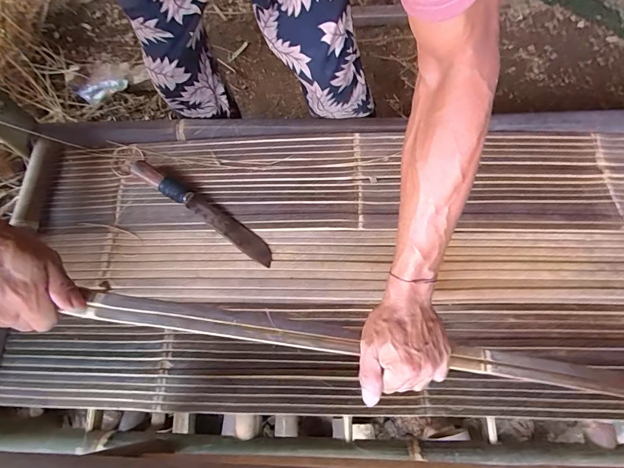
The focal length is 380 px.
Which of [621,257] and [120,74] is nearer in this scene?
[621,257]

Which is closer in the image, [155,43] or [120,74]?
[155,43]

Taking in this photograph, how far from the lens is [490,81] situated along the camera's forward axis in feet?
1.03

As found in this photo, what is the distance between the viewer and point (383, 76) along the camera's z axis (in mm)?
1239

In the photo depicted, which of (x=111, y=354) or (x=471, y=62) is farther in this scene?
(x=111, y=354)

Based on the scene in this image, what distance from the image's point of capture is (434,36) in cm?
30.2

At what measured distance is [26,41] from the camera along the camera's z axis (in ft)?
4.08

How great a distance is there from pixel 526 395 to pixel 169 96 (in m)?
0.80

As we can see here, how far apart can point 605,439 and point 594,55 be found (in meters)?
1.18

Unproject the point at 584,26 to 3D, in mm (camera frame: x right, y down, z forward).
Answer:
(897, -683, 1257)

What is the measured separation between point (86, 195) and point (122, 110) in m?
0.56

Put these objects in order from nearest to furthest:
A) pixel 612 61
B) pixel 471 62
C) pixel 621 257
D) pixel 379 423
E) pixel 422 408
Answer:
pixel 471 62 → pixel 422 408 → pixel 621 257 → pixel 379 423 → pixel 612 61

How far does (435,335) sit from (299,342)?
0.14m

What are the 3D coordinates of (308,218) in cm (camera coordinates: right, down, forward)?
(-0.7, -2.8, 71.4)

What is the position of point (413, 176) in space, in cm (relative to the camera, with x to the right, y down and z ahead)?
(9.8, -5.5, 36.5)

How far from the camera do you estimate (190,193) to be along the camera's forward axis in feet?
2.40

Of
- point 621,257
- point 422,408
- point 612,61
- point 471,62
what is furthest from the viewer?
point 612,61

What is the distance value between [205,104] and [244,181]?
0.596 ft

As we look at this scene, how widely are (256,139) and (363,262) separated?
34.7cm

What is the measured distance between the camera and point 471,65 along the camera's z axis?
307 millimetres

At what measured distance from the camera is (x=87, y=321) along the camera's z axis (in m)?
0.69

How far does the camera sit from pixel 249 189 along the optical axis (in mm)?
751

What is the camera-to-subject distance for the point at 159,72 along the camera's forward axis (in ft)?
2.19
